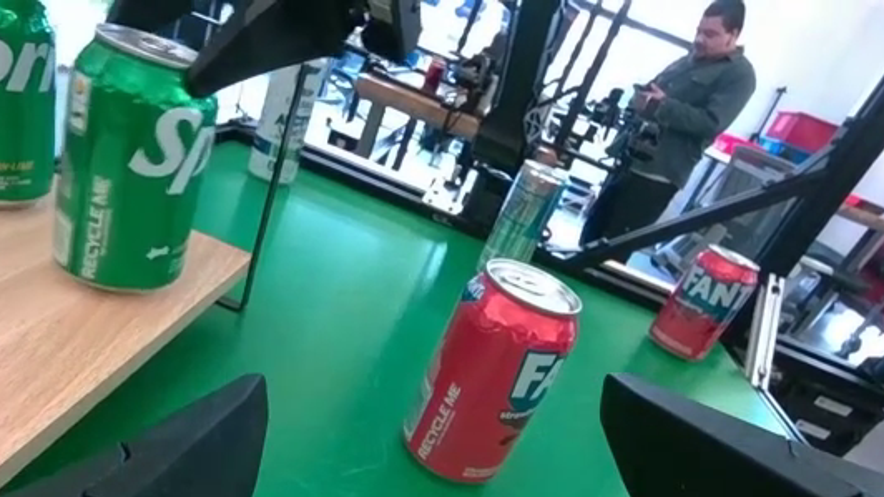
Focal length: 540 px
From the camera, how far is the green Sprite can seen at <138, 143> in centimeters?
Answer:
25.5
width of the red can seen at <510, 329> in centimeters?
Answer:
6.2
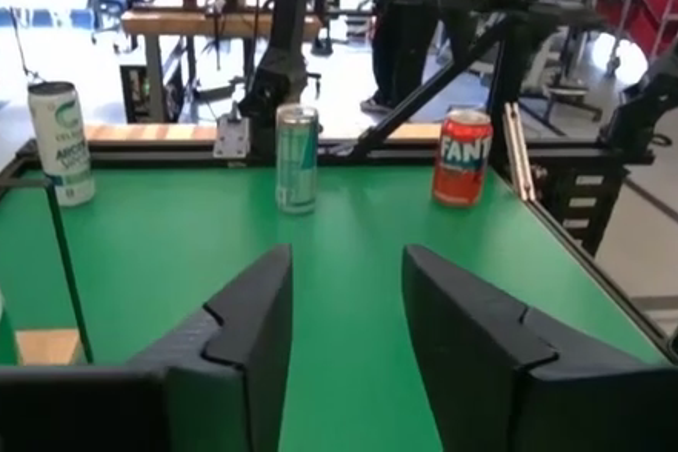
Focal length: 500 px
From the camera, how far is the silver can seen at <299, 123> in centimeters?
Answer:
61.8
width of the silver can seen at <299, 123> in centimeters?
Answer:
4.9
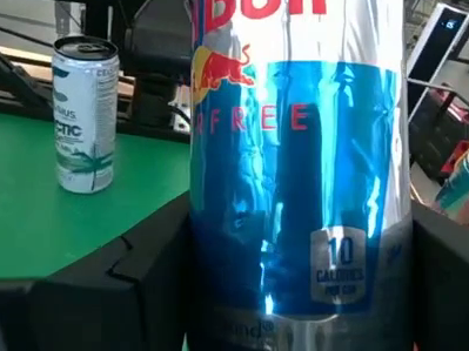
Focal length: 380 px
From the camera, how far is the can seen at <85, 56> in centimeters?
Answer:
32.8
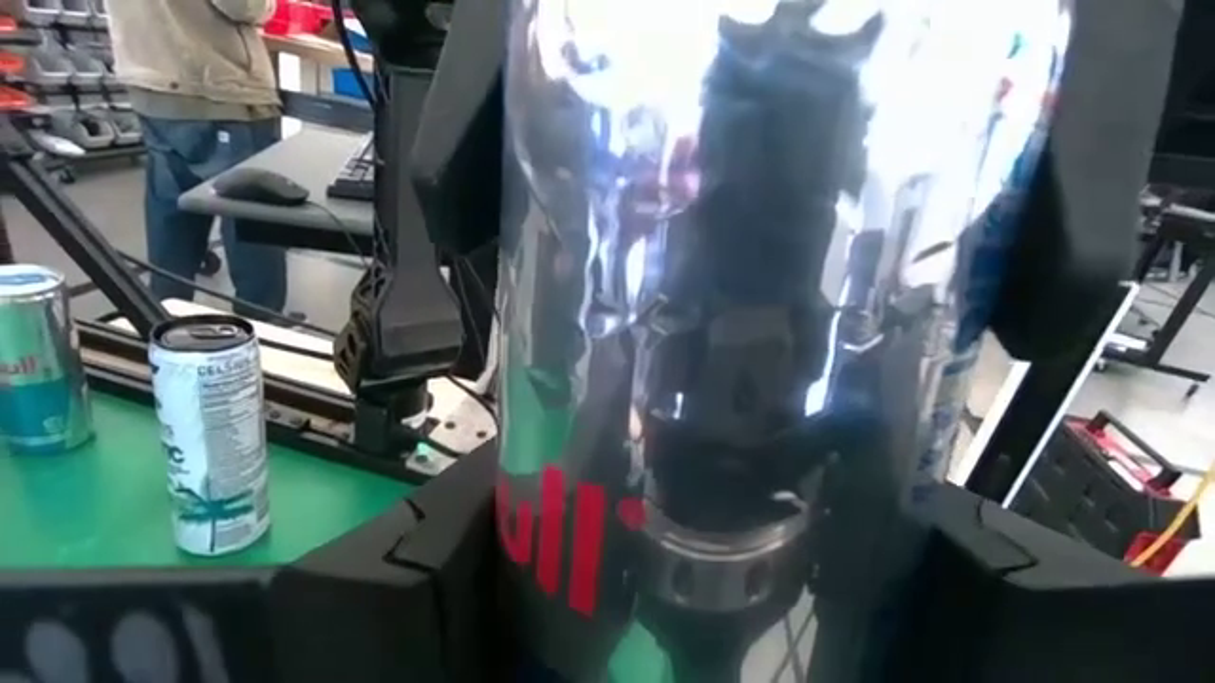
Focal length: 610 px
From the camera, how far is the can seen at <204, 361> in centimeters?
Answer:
35.0
